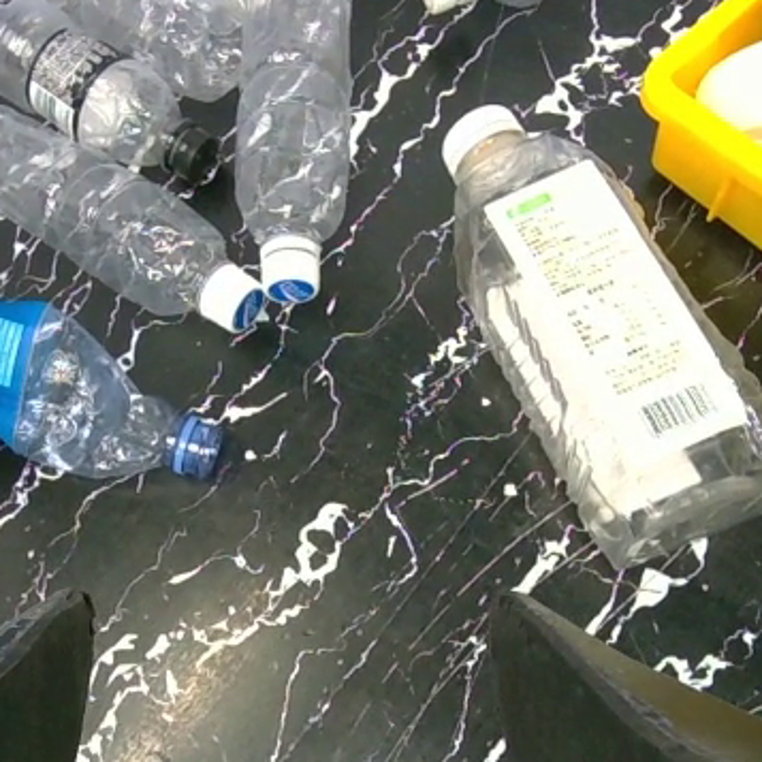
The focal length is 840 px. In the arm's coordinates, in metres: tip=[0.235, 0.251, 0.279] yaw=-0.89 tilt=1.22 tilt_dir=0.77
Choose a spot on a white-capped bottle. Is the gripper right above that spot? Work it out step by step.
White-capped bottle: pixel (297, 37)
Where the gripper would land: (427, 732)
Gap right in the picture ≈ -0.045 m
Gap up in the picture ≈ 0.367 m
Picture right, in the arm's axes = (cos(yaw), sin(yaw)) = (cos(-0.89), sin(-0.89)) = (0.629, -0.777)
Picture up, in the arm's axes = (-sin(yaw), cos(yaw)) = (0.777, 0.629)
Move = gap right × picture right + gap up × picture up = -0.045 × (0.629, -0.777) + 0.367 × (0.777, 0.629) = (0.257, 0.266) m
New position = tip + move = (0.235, 0.251) + (0.257, 0.266) = (0.492, 0.517) m
Distance to move = √(0.257² + 0.266²) = 0.370 m
Lined up (within 0.02 m)? 0.370 ≥ 0.02, so no
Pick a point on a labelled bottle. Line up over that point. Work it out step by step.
Labelled bottle: pixel (667, 442)
Where the gripper would land: (427, 732)
Gap right in the picture ≈ 0.105 m
Gap up in the picture ≈ 0.100 m
Picture right, in the arm's axes = (cos(yaw), sin(yaw)) = (cos(-0.89), sin(-0.89)) = (0.629, -0.777)
Picture up, in the arm's axes = (-sin(yaw), cos(yaw)) = (0.777, 0.629)
Move = gap right × picture right + gap up × picture up = 0.105 × (0.629, -0.777) + 0.100 × (0.777, 0.629) = (0.144, -0.019) m
New position = tip + move = (0.235, 0.251) + (0.144, -0.019) = (0.379, 0.232) m
Distance to move = √(0.144² + (-0.019)²) = 0.145 m
Lined up before moving (within 0.02 m)? 0.145 ≥ 0.02, so no
